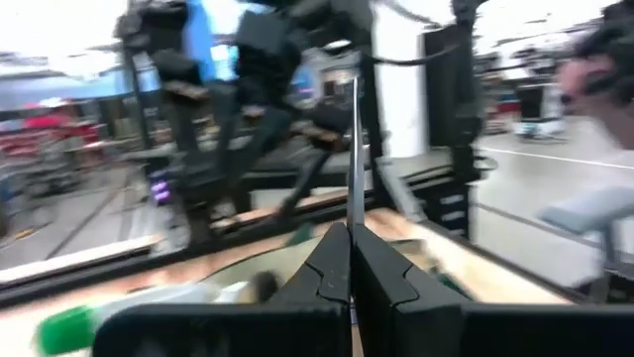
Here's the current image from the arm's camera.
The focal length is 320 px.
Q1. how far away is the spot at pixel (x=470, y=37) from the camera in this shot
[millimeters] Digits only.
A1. 684

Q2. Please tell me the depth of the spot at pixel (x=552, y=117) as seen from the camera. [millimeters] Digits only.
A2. 4267

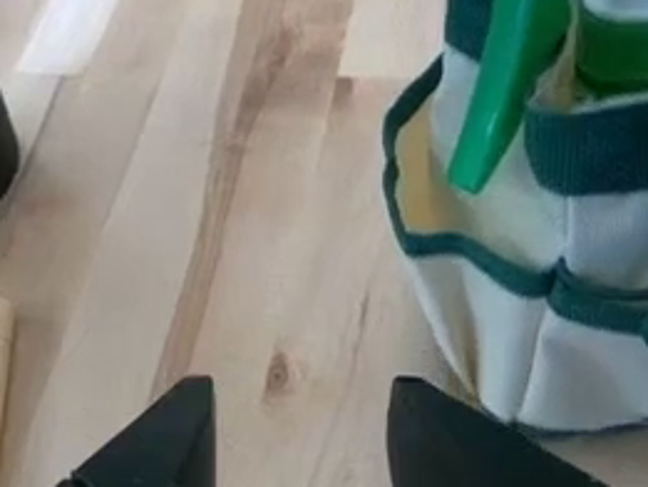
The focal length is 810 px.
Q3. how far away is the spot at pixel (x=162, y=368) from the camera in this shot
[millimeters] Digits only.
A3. 309

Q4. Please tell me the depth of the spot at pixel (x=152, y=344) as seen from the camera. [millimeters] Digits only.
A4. 315

